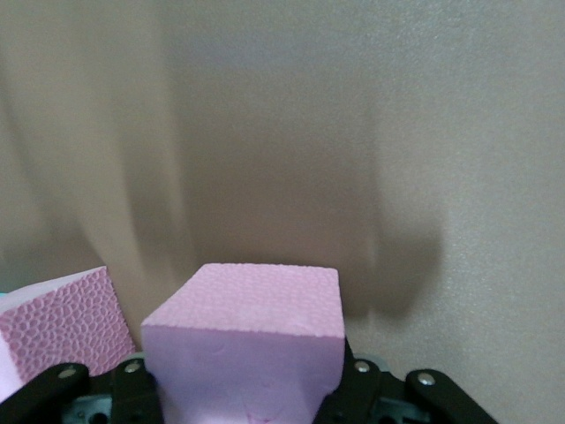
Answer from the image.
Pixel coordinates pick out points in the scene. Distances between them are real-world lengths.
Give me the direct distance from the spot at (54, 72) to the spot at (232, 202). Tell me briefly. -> roughly 11.3 cm
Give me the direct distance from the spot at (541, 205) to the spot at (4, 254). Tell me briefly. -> roughly 27.6 cm
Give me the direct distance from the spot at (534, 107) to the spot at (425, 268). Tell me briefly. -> roughly 7.0 cm
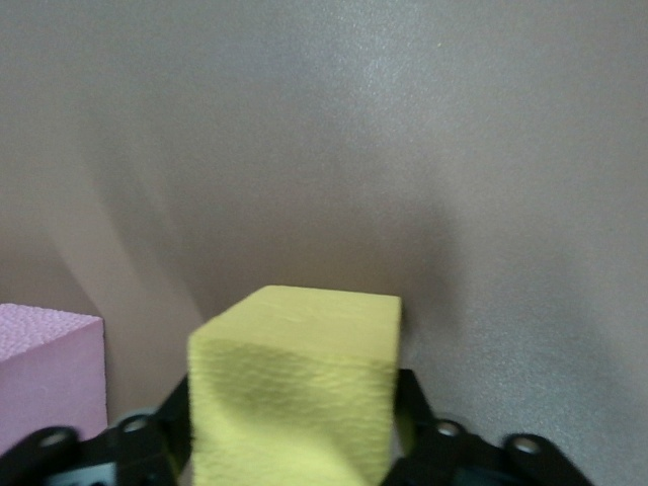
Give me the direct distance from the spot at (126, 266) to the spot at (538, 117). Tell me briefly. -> roughly 18.6 cm
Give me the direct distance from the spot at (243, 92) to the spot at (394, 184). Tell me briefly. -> roughly 7.2 cm
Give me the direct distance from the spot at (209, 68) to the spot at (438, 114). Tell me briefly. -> roughly 9.5 cm
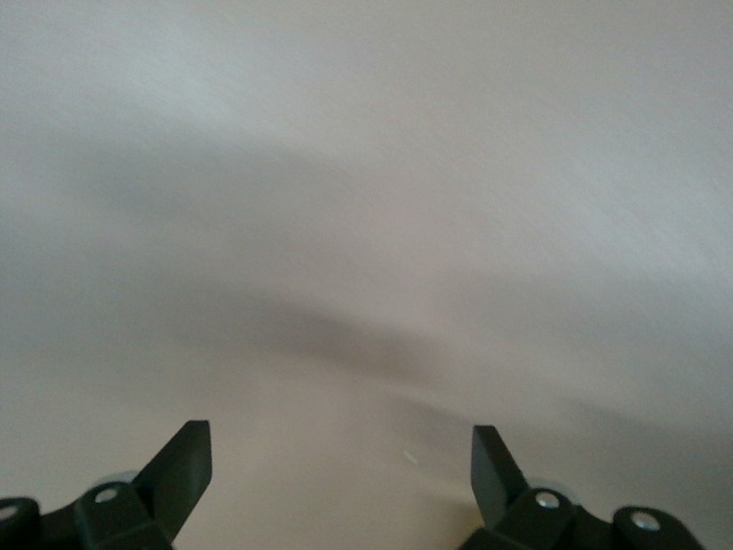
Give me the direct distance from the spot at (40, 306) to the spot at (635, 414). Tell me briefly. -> roughly 32.6 cm
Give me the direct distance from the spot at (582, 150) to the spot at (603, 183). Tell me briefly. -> roughly 1.8 cm
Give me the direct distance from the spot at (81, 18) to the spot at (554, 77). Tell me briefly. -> roughly 22.9 cm
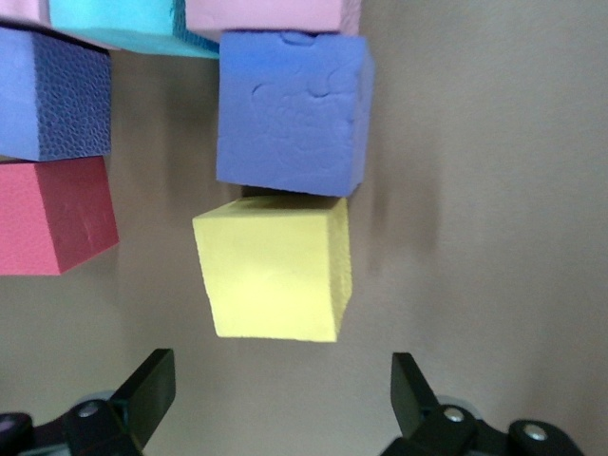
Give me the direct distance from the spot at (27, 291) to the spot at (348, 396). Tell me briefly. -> roughly 25.6 cm
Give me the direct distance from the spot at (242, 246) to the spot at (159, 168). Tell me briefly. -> roughly 11.6 cm
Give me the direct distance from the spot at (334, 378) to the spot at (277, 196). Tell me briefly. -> roughly 12.4 cm
